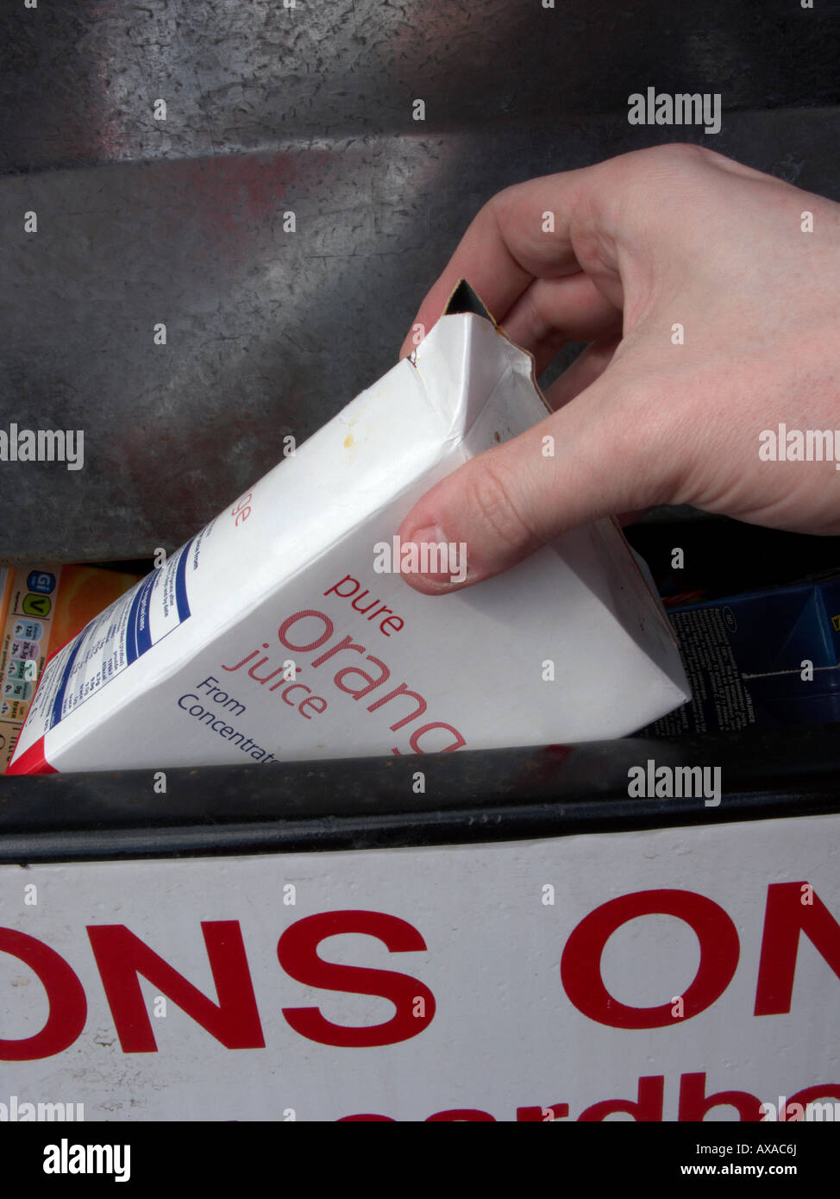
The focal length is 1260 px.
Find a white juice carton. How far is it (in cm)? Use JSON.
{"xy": [350, 618], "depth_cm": 31.2}
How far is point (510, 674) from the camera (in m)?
0.325
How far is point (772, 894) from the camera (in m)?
0.339
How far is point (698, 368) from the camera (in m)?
0.298
